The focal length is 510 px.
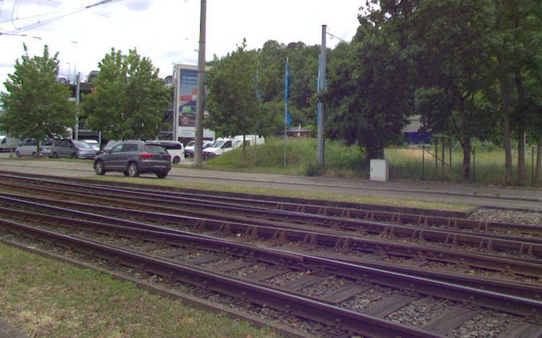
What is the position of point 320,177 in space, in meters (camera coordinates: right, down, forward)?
(2.57, 0.42, 26.09)

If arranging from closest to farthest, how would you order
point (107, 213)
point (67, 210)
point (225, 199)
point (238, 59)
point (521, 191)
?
1. point (107, 213)
2. point (67, 210)
3. point (225, 199)
4. point (521, 191)
5. point (238, 59)

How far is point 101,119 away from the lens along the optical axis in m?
36.7

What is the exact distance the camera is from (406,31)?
20113 millimetres

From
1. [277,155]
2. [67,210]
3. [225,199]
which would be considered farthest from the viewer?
[277,155]

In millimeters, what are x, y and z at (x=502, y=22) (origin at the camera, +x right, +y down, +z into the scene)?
(9488, -5806, 20051)

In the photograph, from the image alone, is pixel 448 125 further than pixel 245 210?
Yes

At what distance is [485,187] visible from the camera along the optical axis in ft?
68.3

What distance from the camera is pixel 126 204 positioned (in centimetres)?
1271

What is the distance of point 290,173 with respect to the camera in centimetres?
2742

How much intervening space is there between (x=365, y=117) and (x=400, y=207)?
14732mm

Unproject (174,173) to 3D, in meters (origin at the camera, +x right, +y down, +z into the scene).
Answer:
(-4.19, 0.17, 22.90)

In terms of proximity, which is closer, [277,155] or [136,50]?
[277,155]

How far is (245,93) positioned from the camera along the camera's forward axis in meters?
31.5

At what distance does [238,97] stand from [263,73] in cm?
204

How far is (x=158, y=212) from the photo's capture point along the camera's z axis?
11.9m

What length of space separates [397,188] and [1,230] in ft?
49.0

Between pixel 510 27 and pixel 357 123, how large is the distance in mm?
7851

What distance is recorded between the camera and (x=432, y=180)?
22.7 meters

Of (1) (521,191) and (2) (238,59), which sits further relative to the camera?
(2) (238,59)

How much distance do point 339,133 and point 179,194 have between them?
498 inches

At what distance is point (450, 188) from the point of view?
20308 mm

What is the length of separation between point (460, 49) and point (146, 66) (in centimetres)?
2535
